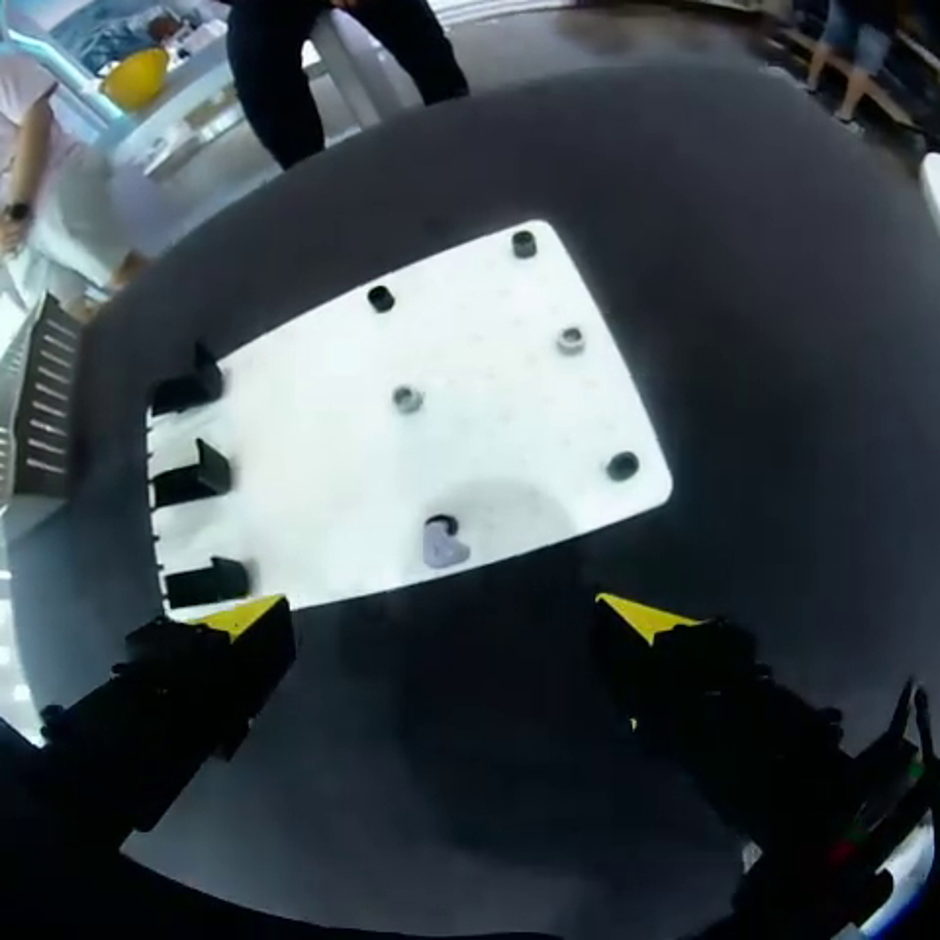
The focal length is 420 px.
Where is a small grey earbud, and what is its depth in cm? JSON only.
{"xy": [441, 543], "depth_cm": 17.4}
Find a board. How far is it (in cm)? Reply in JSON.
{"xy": [486, 433], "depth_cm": 17.9}
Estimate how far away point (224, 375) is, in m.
0.228
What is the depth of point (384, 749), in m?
0.165
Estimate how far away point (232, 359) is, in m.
0.229
